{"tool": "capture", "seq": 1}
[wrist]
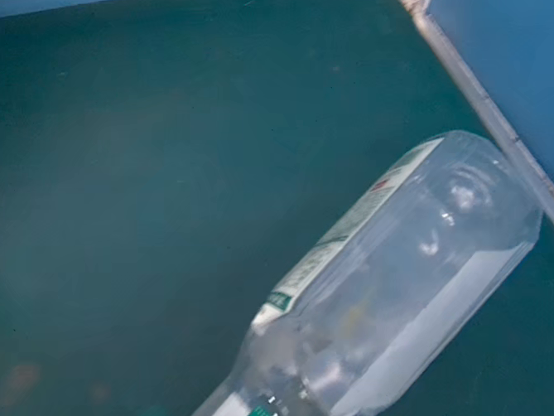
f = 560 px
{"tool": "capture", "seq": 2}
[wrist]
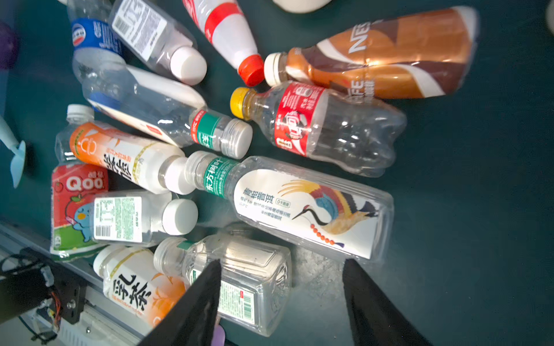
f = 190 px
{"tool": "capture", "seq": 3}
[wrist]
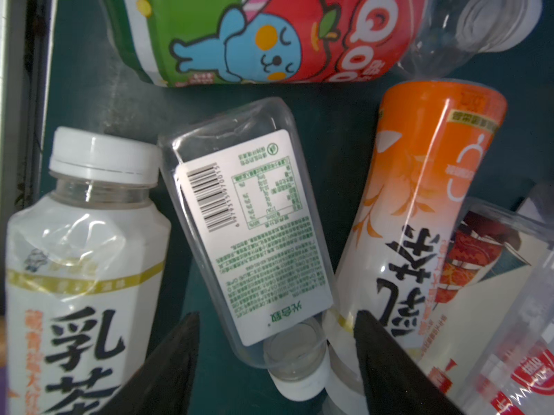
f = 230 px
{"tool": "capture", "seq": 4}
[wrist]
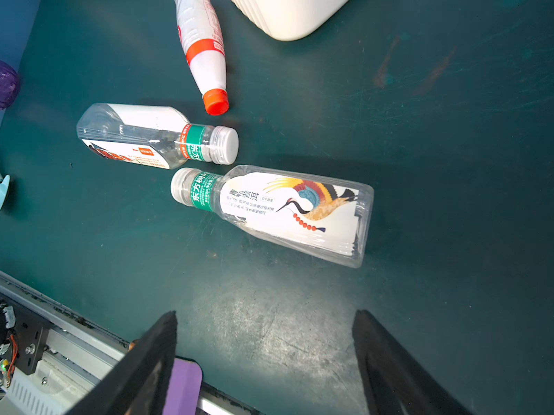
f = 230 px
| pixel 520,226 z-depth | 199 millimetres |
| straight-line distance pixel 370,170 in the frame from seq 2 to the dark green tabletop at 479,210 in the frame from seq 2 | 104 millimetres |
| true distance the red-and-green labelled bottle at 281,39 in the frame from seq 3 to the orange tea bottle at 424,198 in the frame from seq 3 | 96 millimetres |
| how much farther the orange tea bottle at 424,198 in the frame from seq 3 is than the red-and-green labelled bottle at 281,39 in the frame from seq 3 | 32 millimetres |
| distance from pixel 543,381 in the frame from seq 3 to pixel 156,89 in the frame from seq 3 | 344 millimetres |
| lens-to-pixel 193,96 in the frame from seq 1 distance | 382 millimetres |
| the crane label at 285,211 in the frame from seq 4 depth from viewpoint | 188 millimetres |
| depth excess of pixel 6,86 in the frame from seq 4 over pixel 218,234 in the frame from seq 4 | 183 millimetres |
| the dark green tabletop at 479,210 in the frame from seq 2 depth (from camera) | 167 millimetres |
